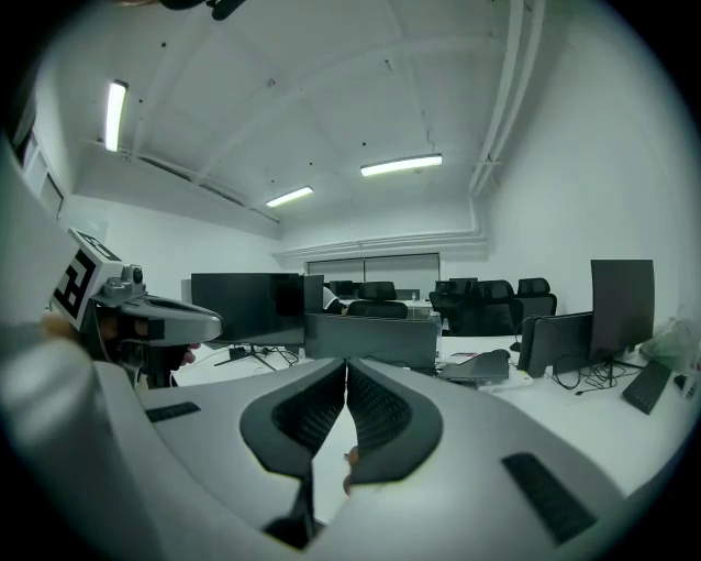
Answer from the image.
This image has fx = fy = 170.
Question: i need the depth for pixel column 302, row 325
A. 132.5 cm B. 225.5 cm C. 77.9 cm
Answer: C

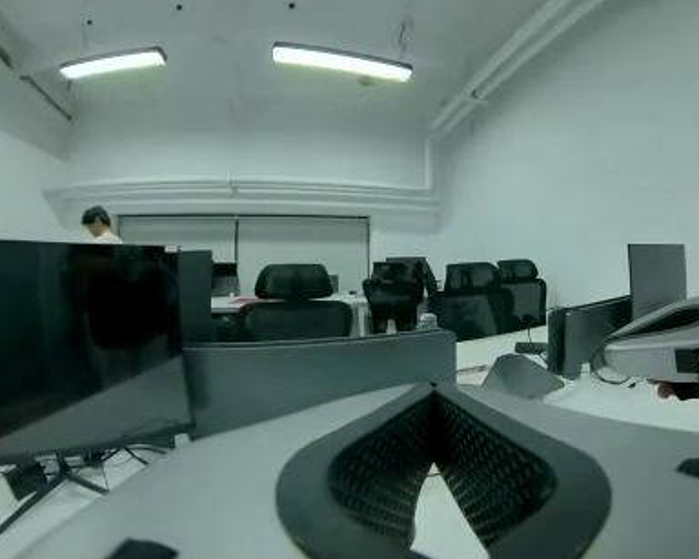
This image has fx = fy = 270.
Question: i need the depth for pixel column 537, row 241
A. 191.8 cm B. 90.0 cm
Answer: A

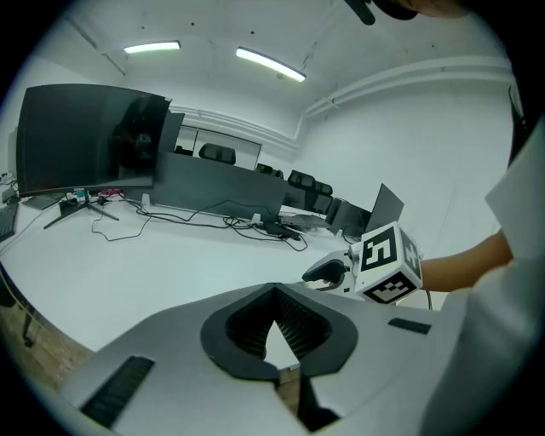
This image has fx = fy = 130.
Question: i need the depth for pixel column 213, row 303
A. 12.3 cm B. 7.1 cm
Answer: B

